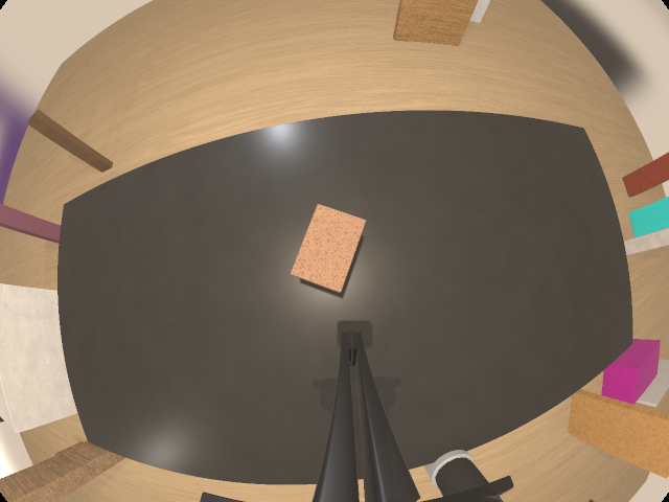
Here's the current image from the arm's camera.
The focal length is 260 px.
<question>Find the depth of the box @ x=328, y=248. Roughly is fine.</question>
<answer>Close to 13 in.</answer>
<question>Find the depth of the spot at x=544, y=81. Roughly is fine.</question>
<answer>Close to 54 in.</answer>
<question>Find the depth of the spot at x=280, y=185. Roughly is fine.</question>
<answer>Close to 17 in.</answer>
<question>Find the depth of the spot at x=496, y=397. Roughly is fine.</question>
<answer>Close to 14 in.</answer>
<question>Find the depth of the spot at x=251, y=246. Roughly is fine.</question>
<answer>Close to 16 in.</answer>
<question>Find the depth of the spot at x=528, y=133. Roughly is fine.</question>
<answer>Close to 18 in.</answer>
